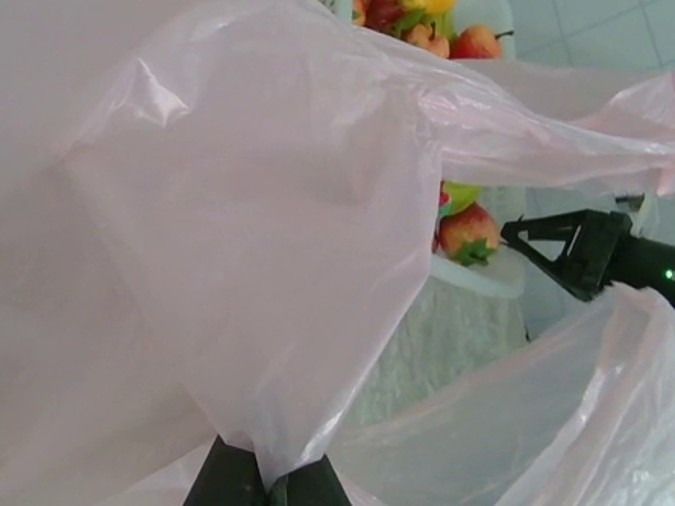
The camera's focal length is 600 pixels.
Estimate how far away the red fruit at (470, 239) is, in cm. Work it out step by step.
Real size ~ 5.0 cm
Opposite edges: (458, 214), (481, 263)
Size in pixels = sqrt((481 - 458)**2 + (263 - 214)**2) = 54 px
Depth = focal length * real size / size in pixels = 600 * 5.0 / 54 = 55.6 cm
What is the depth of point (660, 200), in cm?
68.0
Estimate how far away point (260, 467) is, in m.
0.071
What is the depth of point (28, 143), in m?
0.322
